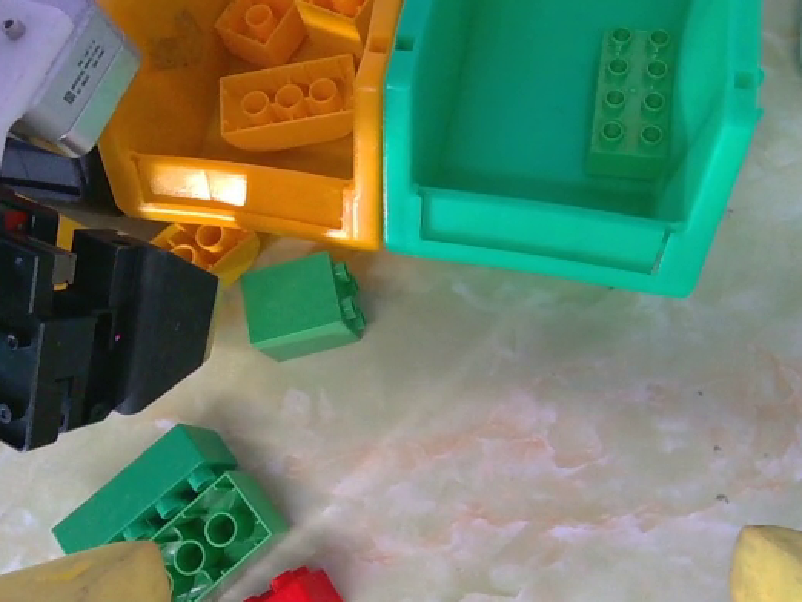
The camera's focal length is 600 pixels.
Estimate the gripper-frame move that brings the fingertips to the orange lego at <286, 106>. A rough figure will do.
3 in to the left, 2 in up, 9 in forward

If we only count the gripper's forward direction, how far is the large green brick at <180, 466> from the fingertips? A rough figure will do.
5 in

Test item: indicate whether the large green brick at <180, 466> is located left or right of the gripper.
Left

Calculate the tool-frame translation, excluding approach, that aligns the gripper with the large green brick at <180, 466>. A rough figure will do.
4 in to the left, 3 in down

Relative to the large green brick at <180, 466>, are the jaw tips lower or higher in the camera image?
Lower

